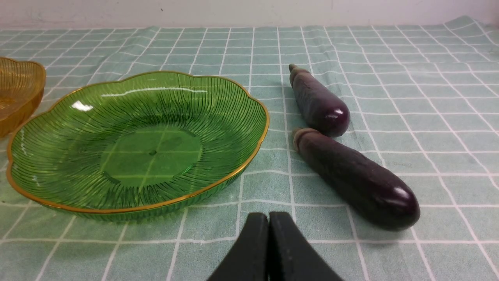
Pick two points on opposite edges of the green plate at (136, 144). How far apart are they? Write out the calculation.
Actual span ~ 23.8 cm
Edge pixels: (7, 175), (269, 119)
Apparent span = sqrt((269 - 7)**2 + (175 - 119)**2) = 268 px
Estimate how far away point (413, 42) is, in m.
0.65
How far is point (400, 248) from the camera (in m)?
0.28
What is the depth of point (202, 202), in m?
0.33
